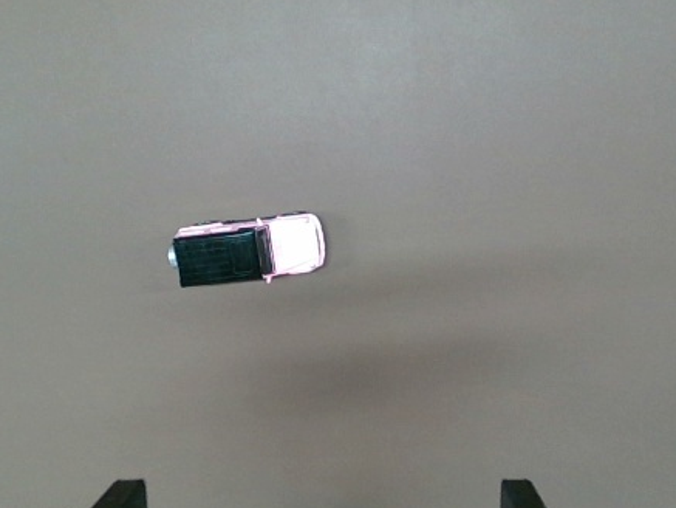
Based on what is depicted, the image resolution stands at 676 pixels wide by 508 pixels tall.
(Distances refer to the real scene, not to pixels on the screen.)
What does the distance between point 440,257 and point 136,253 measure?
0.28 meters

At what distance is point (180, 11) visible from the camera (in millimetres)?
512

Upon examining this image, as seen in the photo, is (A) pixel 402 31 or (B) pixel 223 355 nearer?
(A) pixel 402 31

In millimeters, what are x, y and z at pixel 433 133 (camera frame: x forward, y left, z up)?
(516, -83, 103)

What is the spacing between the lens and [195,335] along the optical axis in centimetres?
56.5

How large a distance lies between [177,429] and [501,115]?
1.380 feet

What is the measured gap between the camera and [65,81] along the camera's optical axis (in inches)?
20.83

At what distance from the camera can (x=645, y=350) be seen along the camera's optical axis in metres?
0.54

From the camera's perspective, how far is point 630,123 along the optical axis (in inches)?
19.81

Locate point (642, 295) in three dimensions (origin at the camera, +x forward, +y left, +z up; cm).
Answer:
(53.0, -27.6, -3.7)

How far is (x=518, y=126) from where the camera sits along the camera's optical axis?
0.51 metres

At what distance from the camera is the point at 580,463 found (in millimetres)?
563

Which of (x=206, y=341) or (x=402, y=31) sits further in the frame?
(x=206, y=341)

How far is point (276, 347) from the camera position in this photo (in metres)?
0.56

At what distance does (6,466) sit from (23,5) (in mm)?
435

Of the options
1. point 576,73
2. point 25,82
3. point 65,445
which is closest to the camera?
point 576,73

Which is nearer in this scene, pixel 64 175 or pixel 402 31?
pixel 402 31

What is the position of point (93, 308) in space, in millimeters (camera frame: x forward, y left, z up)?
(567, 228, -51)

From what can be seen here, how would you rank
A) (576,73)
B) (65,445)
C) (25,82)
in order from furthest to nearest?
(65,445) > (25,82) > (576,73)

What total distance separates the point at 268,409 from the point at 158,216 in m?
0.21

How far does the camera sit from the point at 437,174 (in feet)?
1.72

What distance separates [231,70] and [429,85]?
17.0 centimetres

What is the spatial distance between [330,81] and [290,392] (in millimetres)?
287
